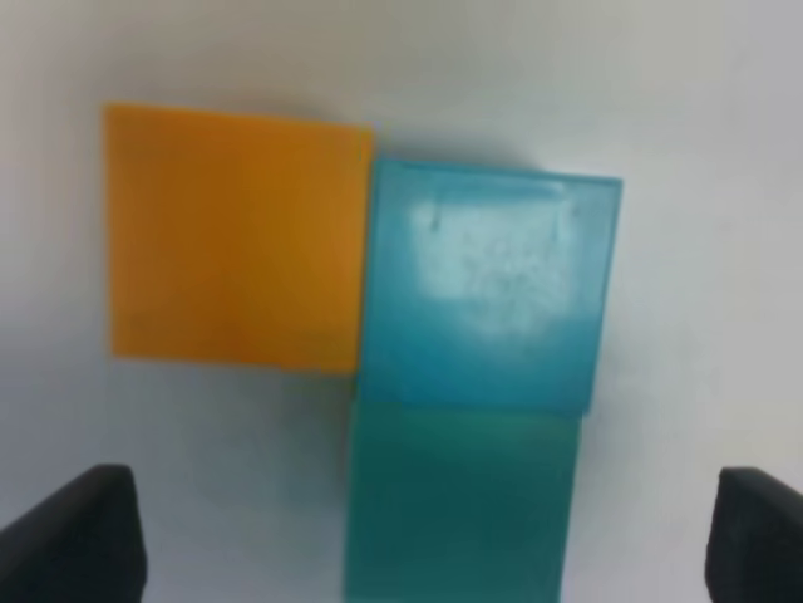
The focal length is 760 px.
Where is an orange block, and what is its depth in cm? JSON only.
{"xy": [239, 239], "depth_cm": 11.8}
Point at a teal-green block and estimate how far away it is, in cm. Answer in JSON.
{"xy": [457, 501], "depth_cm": 13.2}
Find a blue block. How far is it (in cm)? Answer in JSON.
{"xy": [489, 289], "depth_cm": 12.3}
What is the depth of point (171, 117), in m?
0.11
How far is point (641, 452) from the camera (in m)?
0.19
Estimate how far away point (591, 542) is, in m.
0.20
